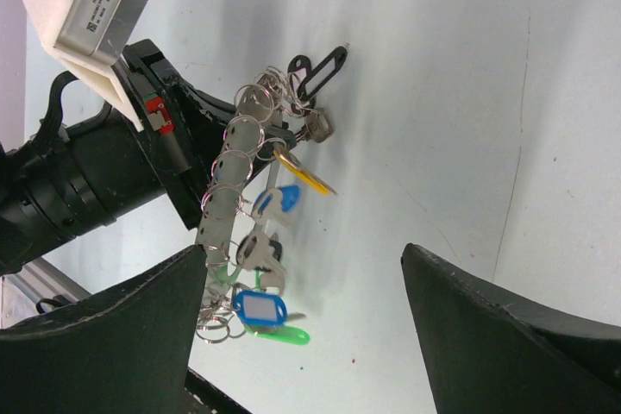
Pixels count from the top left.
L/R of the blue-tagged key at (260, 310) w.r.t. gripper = left
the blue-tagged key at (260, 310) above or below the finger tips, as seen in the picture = below
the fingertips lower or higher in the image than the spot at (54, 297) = higher
